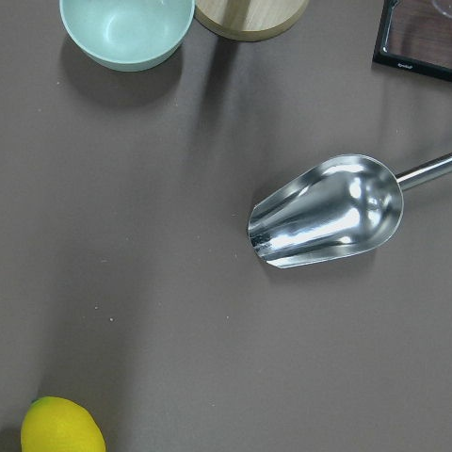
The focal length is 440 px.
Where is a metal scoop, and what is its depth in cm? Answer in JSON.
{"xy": [340, 211], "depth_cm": 43.3}
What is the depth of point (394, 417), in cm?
42.9
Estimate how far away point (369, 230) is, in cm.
42.9
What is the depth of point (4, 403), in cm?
42.5
